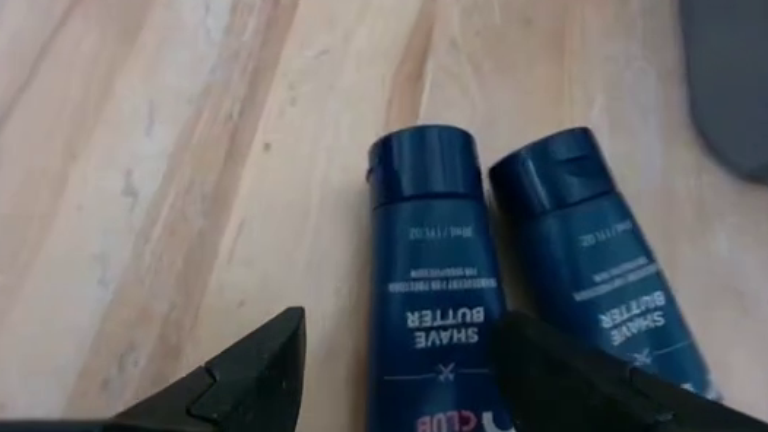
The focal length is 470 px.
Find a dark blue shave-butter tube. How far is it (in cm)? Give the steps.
Pixel: (600, 291)
Opposite edges: (539, 311), (652, 257)
Span in the image = sqrt((652 - 539)^2 + (311 - 257)^2) = 125 px
Real span ≈ 3.1 cm
Distance = focal length * real span / span in the image = 470 * 3.1 / 125 = 11.7 cm
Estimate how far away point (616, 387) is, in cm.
6.7
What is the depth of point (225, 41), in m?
0.154
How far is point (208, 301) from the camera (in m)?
0.124
